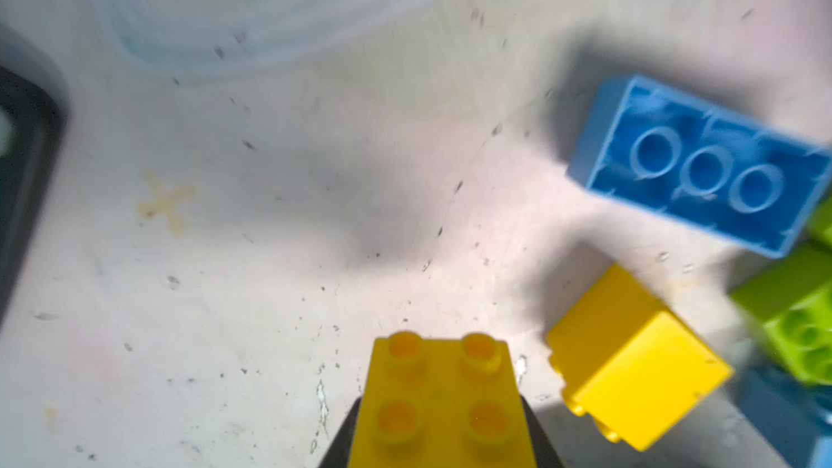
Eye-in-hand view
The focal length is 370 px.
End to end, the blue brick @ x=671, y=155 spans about 69 mm.
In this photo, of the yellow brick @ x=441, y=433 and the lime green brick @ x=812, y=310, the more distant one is the lime green brick.
